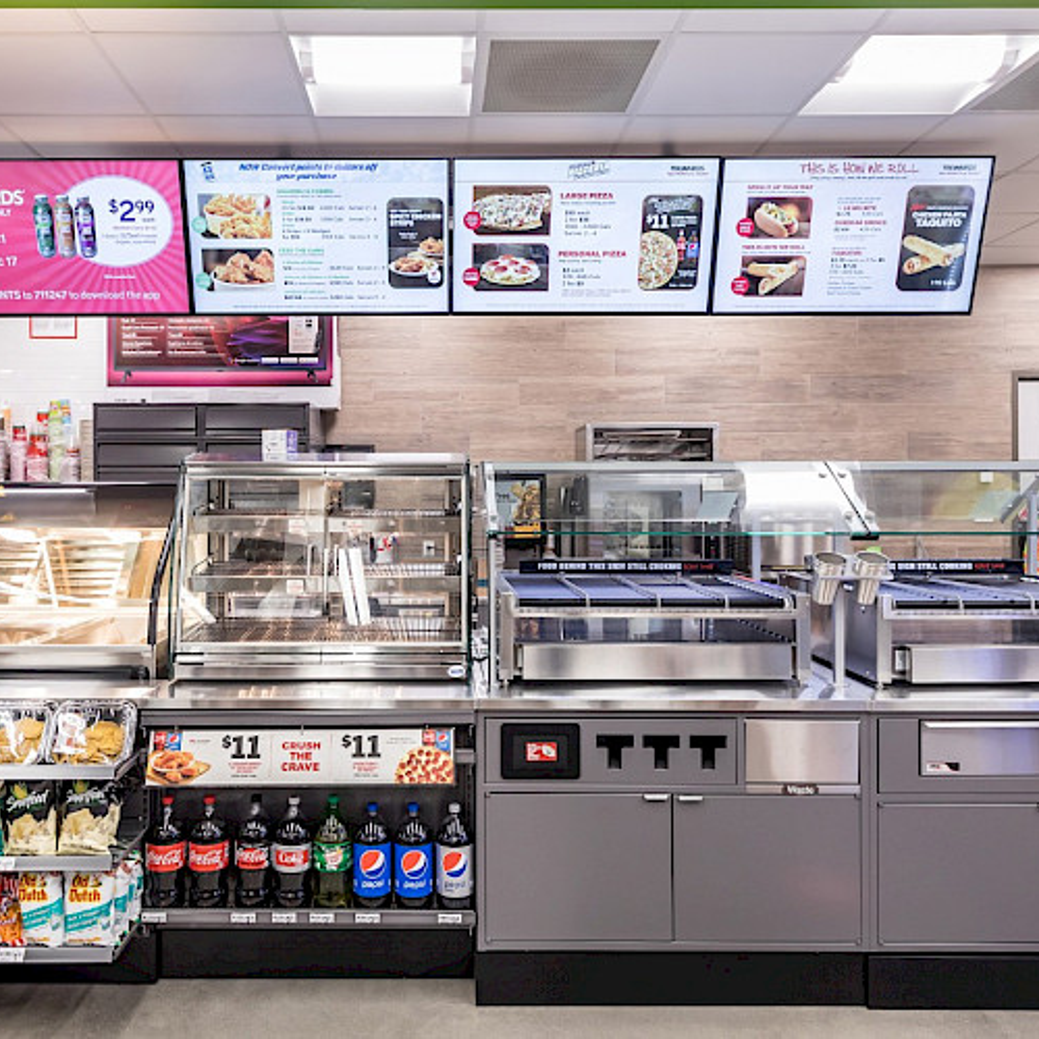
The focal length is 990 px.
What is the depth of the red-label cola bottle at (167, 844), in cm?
297.3
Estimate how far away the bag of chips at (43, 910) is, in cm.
272.3
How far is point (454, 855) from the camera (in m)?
2.95
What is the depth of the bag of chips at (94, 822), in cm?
276.6
